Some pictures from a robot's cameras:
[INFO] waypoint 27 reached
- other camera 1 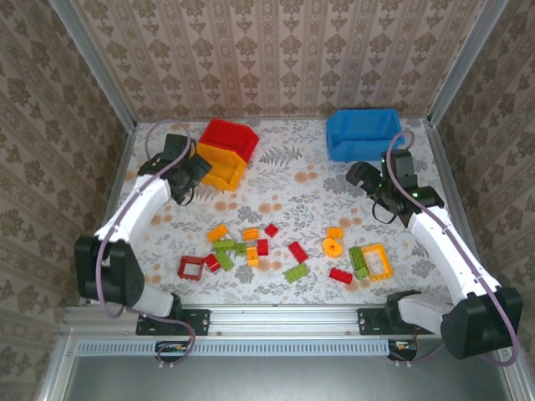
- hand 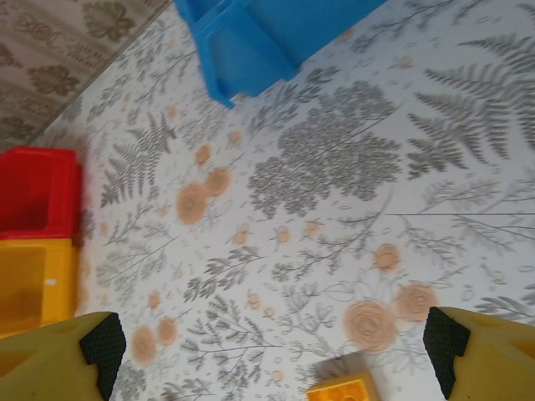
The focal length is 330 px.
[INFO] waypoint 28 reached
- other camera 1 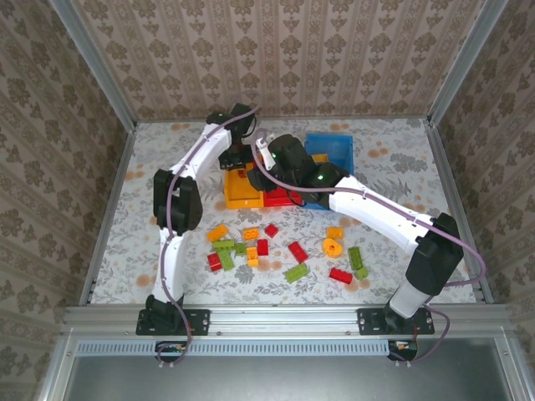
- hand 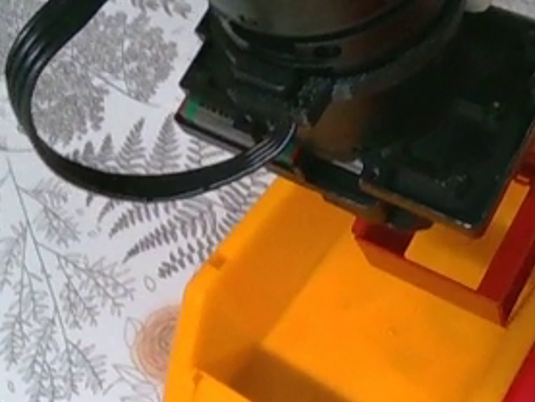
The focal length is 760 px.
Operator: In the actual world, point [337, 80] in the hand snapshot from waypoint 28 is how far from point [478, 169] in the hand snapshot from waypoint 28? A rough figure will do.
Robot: about 5cm
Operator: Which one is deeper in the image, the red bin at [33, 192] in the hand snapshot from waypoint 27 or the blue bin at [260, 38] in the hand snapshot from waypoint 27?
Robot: the red bin
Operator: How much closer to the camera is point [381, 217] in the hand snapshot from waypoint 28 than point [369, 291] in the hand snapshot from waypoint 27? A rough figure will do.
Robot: 4cm
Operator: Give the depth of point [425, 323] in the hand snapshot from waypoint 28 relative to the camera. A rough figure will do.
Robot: about 35cm
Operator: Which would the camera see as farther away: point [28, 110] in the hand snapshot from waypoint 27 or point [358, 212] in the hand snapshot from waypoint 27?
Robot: point [28, 110] in the hand snapshot from waypoint 27
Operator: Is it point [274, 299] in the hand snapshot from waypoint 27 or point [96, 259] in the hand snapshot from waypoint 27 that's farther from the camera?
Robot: point [96, 259] in the hand snapshot from waypoint 27
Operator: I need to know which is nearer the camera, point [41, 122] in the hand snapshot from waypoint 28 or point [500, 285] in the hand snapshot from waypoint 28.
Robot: point [500, 285] in the hand snapshot from waypoint 28
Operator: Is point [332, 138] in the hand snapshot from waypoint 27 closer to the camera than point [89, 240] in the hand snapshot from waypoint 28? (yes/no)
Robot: yes
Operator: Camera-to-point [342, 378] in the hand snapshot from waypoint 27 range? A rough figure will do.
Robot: about 25cm
